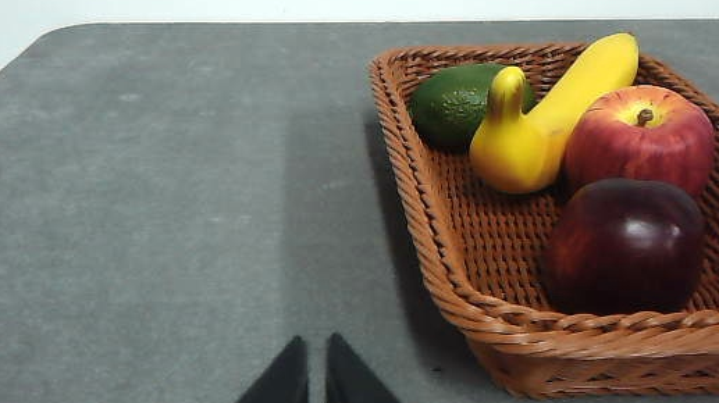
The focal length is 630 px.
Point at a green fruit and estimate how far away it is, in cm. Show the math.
Pixel: (448, 104)
Edges: (431, 145), (465, 64)
Apparent size = sqrt((465 - 431)^2 + (145 - 64)^2) = 88 px
Real size ≈ 5.6 cm
Depth = focal length * real size / apparent size = 630 * 5.6 / 88 = 40.1 cm
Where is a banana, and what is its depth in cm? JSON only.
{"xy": [516, 152], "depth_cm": 32.5}
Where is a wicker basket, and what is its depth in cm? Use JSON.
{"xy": [479, 236], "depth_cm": 34.3}
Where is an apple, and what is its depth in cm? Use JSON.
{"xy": [645, 132], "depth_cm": 31.0}
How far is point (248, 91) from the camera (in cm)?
54.9
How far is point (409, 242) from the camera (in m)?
0.357
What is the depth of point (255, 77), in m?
0.576
